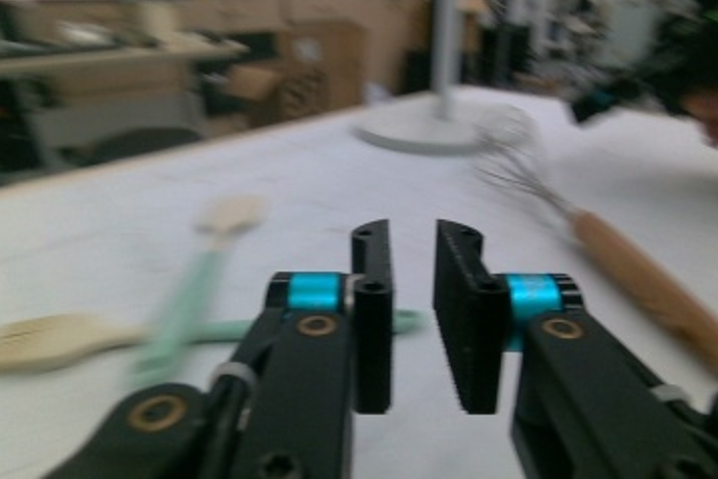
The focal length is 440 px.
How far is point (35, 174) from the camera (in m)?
2.324
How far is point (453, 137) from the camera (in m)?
0.445
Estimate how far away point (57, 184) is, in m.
0.388
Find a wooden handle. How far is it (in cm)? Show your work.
Position in the image: (628, 266)
Endpoints: (646, 309), (673, 279)
Size in pixels = √((673 − 646)² + (309 − 279)²) = 40 px
Real size ≈ 1.9 cm
Depth = focal length × real size / size in pixels = 440 × 1.9 / 40 = 20.9 cm
